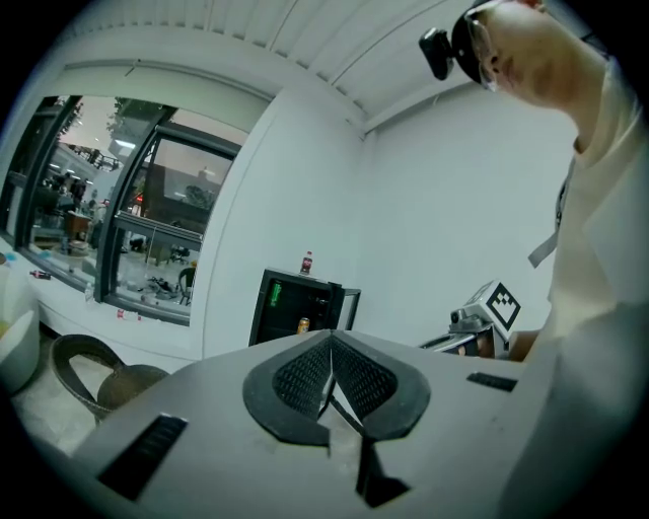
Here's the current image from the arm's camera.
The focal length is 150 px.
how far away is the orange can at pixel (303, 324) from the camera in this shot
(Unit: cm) ~87.5 cm
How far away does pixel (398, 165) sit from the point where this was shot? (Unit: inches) ~44.0 in
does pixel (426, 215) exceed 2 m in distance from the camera no
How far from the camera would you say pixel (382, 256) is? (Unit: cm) ~104.1 cm
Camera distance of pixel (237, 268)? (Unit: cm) ~91.8 cm
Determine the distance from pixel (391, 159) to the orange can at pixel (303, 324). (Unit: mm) ~1499 mm
